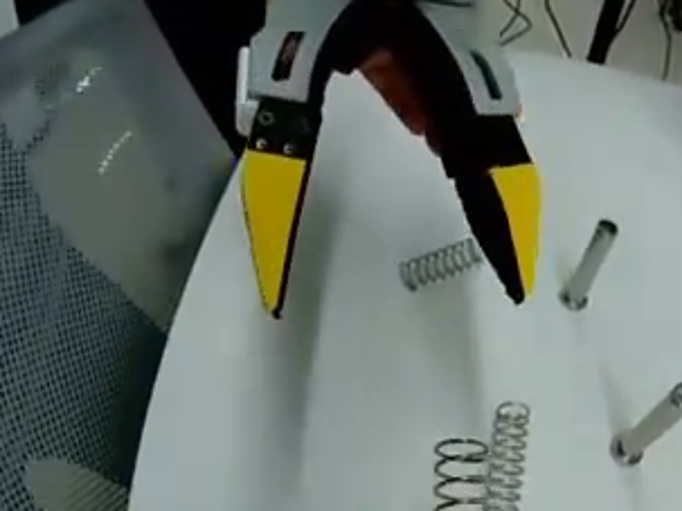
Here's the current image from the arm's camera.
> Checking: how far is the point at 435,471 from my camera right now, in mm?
around 180 mm
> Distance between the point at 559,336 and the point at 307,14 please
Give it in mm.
around 196 mm
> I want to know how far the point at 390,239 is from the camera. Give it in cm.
around 28.7 cm
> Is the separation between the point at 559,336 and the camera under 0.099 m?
nope
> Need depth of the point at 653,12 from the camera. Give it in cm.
around 390.5 cm
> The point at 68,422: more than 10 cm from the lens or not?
yep
